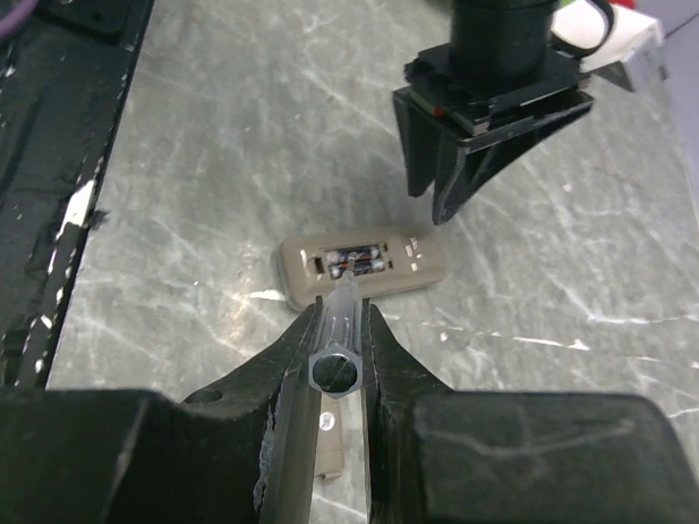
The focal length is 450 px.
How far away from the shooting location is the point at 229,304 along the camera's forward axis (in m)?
0.286

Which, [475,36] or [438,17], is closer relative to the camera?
[475,36]

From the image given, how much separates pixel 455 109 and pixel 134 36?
0.231 meters

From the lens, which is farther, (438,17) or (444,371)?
(438,17)

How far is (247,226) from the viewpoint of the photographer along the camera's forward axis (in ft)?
1.008

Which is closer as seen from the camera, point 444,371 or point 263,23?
point 444,371

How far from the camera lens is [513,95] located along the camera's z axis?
0.809 feet

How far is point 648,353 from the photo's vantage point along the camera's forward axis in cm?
46.5

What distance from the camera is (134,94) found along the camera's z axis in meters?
0.300

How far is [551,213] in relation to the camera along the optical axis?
18.14 inches

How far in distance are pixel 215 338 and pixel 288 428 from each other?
20.6cm

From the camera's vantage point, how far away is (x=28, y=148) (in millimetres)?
260

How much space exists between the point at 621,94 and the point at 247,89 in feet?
1.801

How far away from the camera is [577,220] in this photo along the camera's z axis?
0.478 meters

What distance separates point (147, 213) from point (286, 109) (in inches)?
5.42

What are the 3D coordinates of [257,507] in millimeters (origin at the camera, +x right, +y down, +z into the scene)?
(-14, 39, 70)

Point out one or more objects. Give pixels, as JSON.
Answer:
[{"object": "clear plastic stick", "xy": [335, 354]}]

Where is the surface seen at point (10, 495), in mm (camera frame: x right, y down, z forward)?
(-23, 16, 31)
